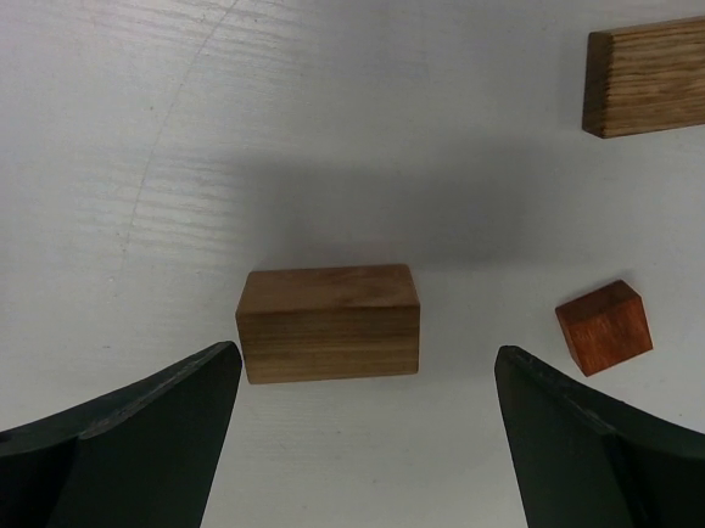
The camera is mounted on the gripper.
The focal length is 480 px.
If this photo were placed immediately to the left of another photo, would the reddish-brown cube located at x=604, y=325 be closer to the join than to this photo's outer edge? Answer: yes
Name the side of the brown cuboid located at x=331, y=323 where the reddish-brown cube located at x=604, y=325 is, right or left. Answer: right
